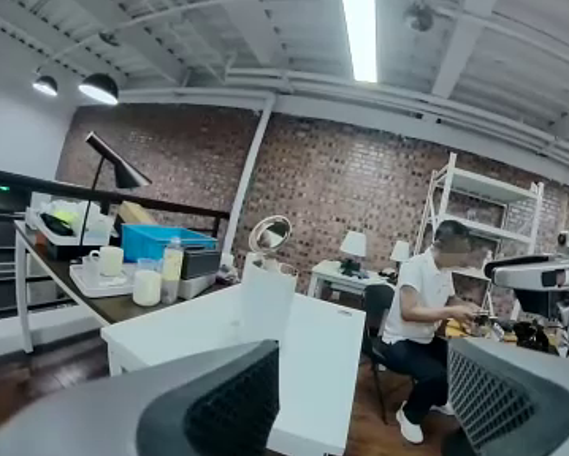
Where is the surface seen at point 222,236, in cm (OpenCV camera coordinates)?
(-80.0, 11.2, 321.2)

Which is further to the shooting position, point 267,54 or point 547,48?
point 267,54

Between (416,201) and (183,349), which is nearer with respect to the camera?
(183,349)

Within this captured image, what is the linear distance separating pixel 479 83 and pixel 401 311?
2516 millimetres

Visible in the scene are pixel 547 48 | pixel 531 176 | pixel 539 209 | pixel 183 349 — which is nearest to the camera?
pixel 183 349

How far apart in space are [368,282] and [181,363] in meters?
1.89

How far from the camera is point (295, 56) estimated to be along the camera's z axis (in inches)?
103.19

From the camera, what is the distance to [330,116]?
8.937 feet

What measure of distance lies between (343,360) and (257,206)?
2.55m

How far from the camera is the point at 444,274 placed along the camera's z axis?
3.552 feet

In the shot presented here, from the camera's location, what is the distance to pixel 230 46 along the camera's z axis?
2791mm

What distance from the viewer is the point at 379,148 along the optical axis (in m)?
2.54

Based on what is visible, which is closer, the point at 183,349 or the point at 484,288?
the point at 183,349

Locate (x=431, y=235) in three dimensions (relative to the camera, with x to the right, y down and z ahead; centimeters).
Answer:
(157.6, 8.6, 225.1)

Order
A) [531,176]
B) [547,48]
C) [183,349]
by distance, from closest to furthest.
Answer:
[183,349] < [547,48] < [531,176]

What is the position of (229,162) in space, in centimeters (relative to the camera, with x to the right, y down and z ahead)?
(-76.1, -86.6, 326.0)

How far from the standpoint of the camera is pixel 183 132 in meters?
3.61

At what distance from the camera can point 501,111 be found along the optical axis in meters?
1.90

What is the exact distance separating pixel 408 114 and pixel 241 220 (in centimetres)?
243.5

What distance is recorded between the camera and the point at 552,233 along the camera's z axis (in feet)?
5.56

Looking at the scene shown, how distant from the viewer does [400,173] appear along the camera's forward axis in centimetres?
244.8

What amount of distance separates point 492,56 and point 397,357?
2654 mm

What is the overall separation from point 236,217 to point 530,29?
10.860 feet
